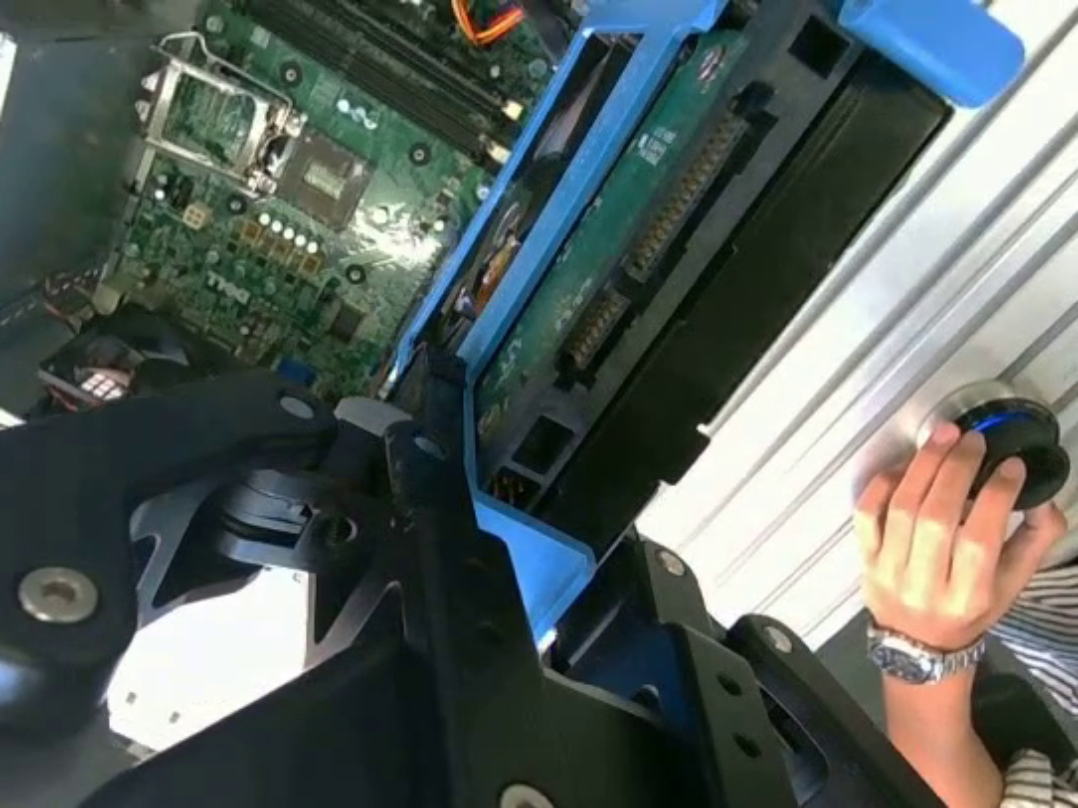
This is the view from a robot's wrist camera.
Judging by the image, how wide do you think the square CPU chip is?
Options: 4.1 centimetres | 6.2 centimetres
4.1 centimetres

